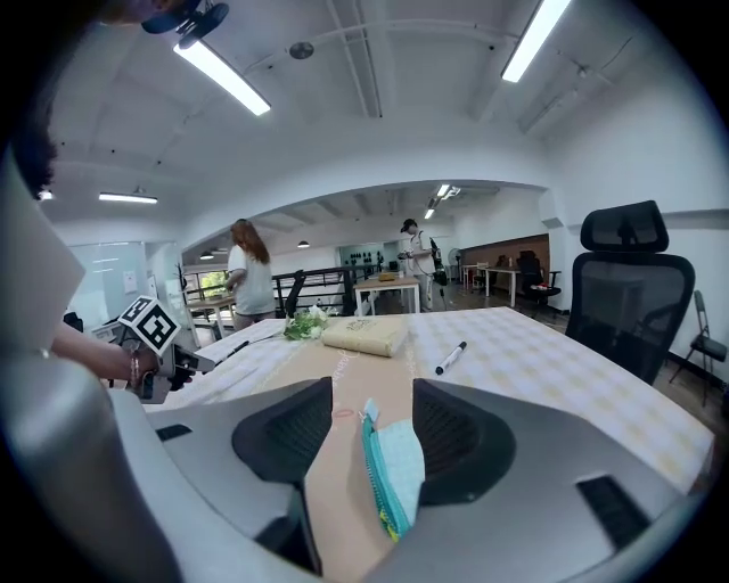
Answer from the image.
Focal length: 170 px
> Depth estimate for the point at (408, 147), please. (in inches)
87 in
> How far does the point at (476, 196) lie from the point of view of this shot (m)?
4.39 m
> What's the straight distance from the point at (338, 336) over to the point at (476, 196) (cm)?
612 cm
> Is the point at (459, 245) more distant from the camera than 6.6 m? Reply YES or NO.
NO
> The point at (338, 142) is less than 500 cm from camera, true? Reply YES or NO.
YES
